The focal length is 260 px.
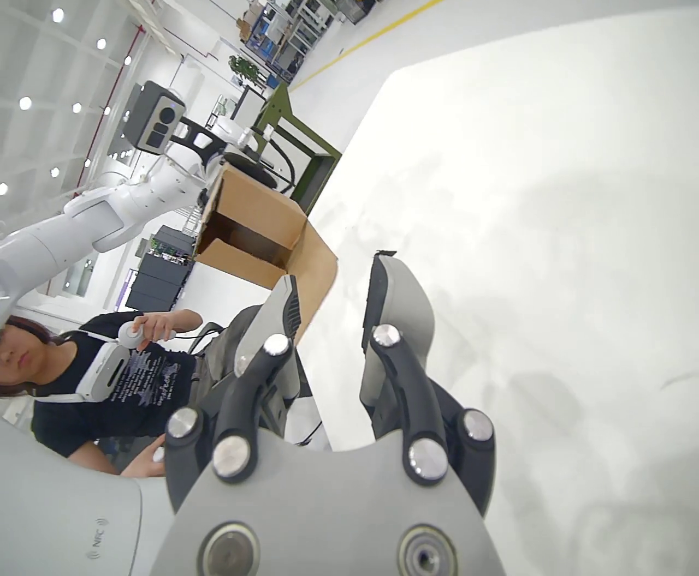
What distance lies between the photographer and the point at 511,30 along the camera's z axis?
44.35 inches

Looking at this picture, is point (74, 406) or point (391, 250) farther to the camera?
point (74, 406)

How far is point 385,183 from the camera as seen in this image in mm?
459

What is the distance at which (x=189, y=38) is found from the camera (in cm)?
462.8

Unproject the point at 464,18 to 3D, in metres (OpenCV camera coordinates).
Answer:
(0.821, -1.635, 1.466)

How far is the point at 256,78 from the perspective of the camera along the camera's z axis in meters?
4.527

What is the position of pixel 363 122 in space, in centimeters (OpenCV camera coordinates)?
(6.7, -37.1, 60.5)

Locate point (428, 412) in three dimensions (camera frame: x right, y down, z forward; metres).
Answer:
(0.024, 0.034, 0.065)

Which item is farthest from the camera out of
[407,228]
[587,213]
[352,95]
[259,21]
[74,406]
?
[259,21]

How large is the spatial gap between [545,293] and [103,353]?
2.893 ft

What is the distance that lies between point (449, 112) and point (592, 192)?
25.9 centimetres

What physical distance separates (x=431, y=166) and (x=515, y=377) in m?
0.300

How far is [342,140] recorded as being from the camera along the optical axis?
2290 millimetres

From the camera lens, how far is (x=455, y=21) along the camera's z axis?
1.537 metres

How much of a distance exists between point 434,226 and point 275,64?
577.0cm

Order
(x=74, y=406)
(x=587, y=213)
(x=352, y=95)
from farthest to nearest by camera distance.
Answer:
(x=352, y=95)
(x=74, y=406)
(x=587, y=213)

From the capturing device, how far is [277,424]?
78 mm

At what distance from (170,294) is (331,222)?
4241mm

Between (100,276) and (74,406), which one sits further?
(100,276)

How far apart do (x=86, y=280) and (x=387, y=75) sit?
5.537 m

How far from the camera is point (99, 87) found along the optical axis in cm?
444.1

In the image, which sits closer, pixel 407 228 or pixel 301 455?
pixel 301 455

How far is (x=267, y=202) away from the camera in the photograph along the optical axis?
0.716 feet
